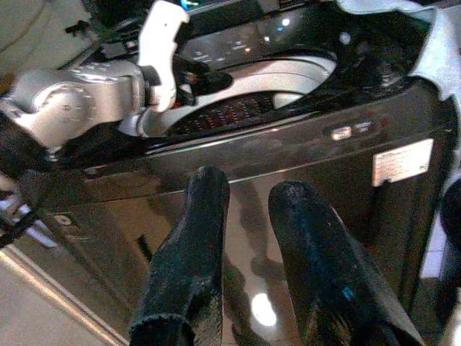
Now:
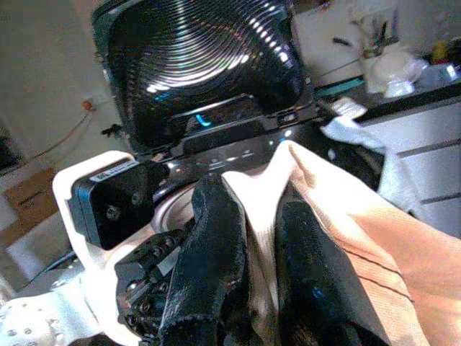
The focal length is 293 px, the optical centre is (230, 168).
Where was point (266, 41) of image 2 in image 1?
out of view
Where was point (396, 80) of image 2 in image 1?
out of view
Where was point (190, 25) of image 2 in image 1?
out of view
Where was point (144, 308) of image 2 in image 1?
moved
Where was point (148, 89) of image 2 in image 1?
out of view
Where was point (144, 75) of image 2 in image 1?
out of view
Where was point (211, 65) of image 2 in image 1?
out of view
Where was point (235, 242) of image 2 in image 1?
on the gripper
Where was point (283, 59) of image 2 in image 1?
out of view
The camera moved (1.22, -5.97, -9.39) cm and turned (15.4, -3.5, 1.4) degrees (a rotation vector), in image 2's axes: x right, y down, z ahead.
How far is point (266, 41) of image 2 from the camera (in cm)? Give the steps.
Match in image 1: out of view, so can't triangulate
Estimated depth: about 66.2 cm
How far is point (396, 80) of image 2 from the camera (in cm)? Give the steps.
Match in image 1: out of view, so can't triangulate
Estimated depth: about 108.6 cm
